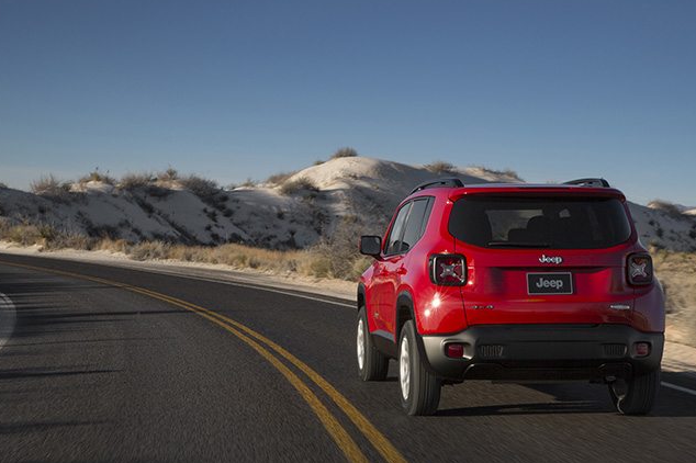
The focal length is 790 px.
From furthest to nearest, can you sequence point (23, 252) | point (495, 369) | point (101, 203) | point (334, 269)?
point (101, 203), point (23, 252), point (334, 269), point (495, 369)

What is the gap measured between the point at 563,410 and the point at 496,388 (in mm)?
1191

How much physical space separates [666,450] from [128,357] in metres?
6.68

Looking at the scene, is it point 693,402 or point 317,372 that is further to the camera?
point 317,372

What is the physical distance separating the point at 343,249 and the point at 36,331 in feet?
47.1

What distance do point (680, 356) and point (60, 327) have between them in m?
9.67

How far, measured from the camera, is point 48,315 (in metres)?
15.0

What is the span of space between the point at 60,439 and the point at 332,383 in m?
3.14

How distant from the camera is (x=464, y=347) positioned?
6262 mm

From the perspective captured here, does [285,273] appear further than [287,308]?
Yes

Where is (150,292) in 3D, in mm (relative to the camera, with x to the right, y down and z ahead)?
(-4910, 1515, 19852)

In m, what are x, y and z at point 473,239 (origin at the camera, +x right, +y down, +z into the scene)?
(1.02, 0.07, 6.46)

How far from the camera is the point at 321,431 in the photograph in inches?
251

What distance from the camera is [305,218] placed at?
233ft

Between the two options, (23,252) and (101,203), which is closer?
(23,252)

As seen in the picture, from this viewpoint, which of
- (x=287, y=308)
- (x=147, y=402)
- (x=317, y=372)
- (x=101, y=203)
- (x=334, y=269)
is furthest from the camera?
(x=101, y=203)

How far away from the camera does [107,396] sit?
7766mm

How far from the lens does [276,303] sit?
17675mm

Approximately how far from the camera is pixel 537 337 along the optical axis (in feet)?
20.3

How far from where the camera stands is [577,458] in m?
5.66

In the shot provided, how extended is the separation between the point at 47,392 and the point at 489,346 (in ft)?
14.9

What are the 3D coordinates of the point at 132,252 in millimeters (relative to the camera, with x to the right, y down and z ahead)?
(-10614, 1049, 39103)

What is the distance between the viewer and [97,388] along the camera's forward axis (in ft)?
26.7
